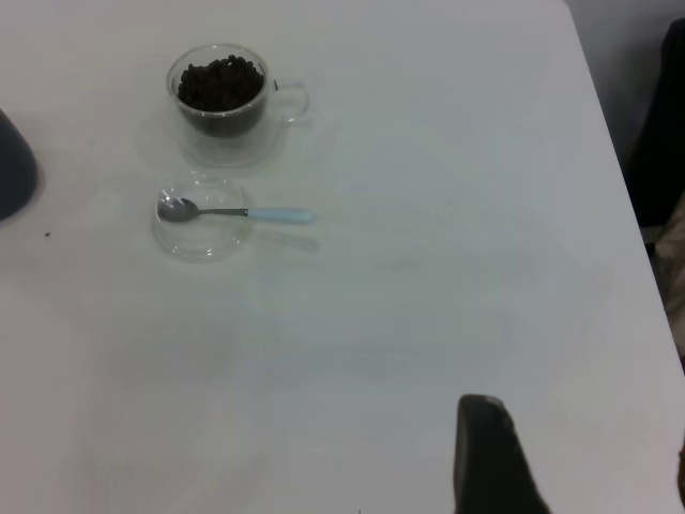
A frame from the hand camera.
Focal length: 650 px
Query: How far is the spoon seen at (x=240, y=211) from point (x=54, y=229)?
A) 9.0 centimeters
B) 15.8 centimeters
C) 27.7 centimeters
D) 48.5 centimeters
Result: B
Query: Point (x=444, y=205) farther than point (x=95, y=472) by?
A) 7.2 centimeters
B) 12.7 centimeters
C) 22.3 centimeters
D) 4.1 centimeters
Result: B
Query: Estimate how far from the lens the spoon seen at (x=240, y=211) is.
A) 57.2 centimeters
B) 27.2 centimeters
Result: A
Query: What is the distance between the camera and point (x=54, y=229)?
A) 56.0 centimeters
B) 115.0 centimeters
C) 27.3 centimeters
D) 13.3 centimeters
Result: A
Query: Quick check: how far is point (x=95, y=472) from point (x=334, y=255)?
A) 24.3 centimeters
B) 13.0 centimeters
Result: A
